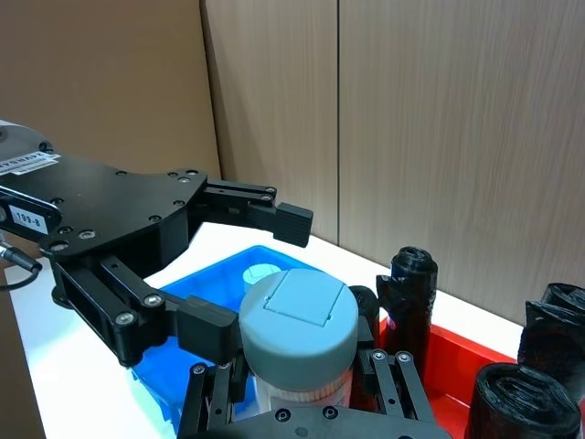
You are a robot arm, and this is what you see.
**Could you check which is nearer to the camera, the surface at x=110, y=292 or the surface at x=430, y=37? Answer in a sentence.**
Of the surface at x=430, y=37 and the surface at x=110, y=292, the one nearer the lens is the surface at x=110, y=292.

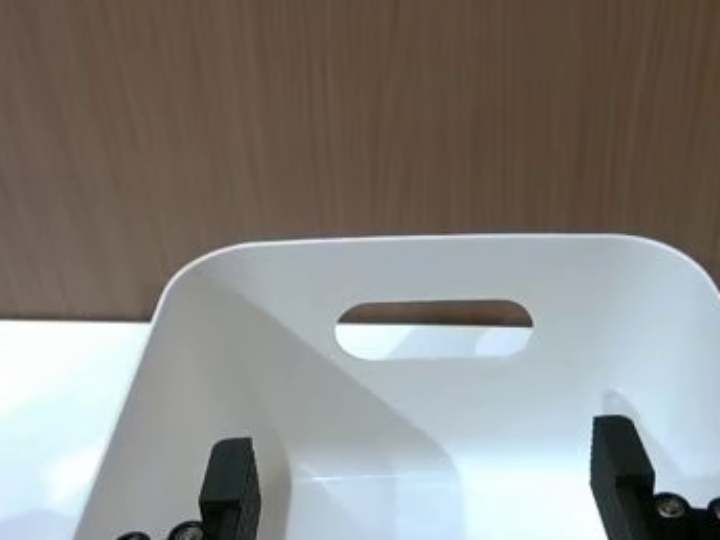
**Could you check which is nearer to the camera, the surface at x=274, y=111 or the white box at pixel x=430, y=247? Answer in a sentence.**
Of the white box at pixel x=430, y=247 and the surface at x=274, y=111, the one nearer the lens is the white box at pixel x=430, y=247.

